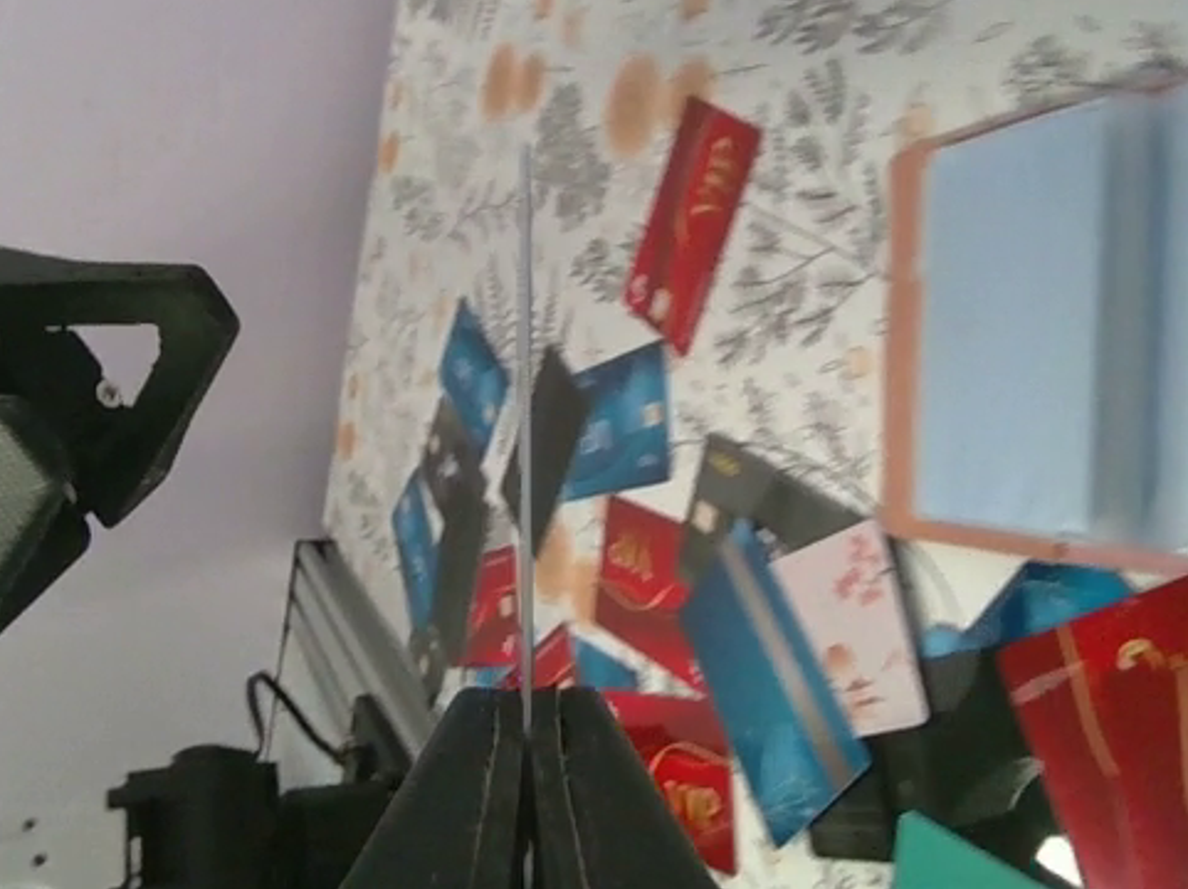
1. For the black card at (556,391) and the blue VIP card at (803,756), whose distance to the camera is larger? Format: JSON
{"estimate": "black card"}
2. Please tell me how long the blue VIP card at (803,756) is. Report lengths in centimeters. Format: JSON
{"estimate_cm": 8.1}
